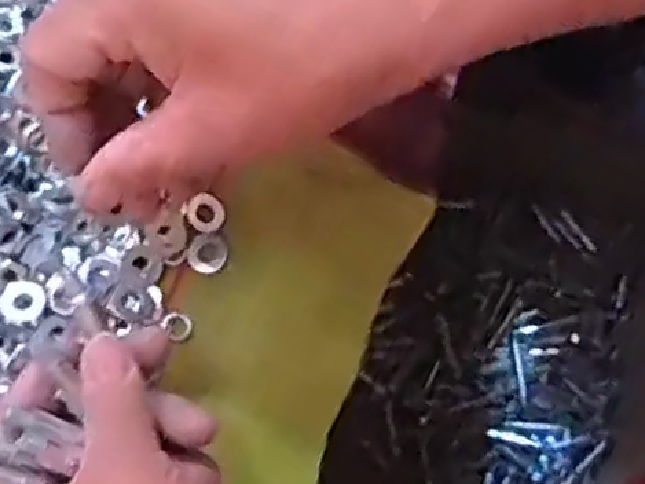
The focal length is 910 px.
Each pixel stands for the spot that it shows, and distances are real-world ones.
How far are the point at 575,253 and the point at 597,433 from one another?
161 mm

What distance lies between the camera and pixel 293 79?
0.899ft

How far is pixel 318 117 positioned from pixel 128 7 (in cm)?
6.6

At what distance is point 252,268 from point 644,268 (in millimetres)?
535

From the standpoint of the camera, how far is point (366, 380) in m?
0.791

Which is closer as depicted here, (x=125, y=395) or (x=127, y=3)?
(x=127, y=3)

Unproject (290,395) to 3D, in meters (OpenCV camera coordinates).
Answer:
(-0.013, 0.064, 0.382)

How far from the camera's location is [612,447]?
29.58 inches

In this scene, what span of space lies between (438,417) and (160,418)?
1.635 feet

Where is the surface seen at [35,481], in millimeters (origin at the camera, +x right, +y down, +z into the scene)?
(-91, 76, 290)

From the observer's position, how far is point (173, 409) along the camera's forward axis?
30.8cm

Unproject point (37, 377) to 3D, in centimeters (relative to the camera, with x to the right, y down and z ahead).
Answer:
(-9.5, 4.5, 30.4)

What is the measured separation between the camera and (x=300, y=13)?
269mm

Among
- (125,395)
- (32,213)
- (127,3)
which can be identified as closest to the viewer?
(127,3)

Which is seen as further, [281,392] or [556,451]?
[556,451]

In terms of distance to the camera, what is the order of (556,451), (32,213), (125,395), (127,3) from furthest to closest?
(556,451) → (32,213) → (125,395) → (127,3)

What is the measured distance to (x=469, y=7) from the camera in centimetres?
27.6

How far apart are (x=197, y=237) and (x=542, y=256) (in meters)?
0.505

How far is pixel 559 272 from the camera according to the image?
32.00 inches

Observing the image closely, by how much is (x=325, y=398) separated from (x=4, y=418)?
0.138 meters

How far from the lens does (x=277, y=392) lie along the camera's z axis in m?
0.380

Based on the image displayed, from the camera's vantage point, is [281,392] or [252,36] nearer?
[252,36]

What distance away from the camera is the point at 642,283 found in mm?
809
